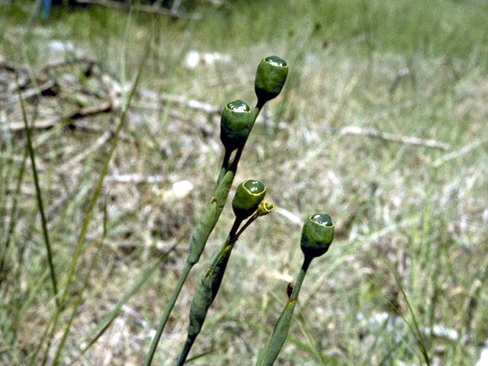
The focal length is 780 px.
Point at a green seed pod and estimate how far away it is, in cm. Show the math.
Pixel: (235, 124)
Opposite edges: (230, 150), (240, 100)
Size in the image = √((240 − 230)² + (150 − 100)²) = 51 px
Real size ≈ 1.3 cm
Distance = focal length × real size ÷ size in the image = 780 × 1.3 ÷ 51 = 19.9 cm
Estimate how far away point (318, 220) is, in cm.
20.3
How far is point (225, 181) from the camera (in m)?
0.201
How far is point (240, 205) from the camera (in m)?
0.198
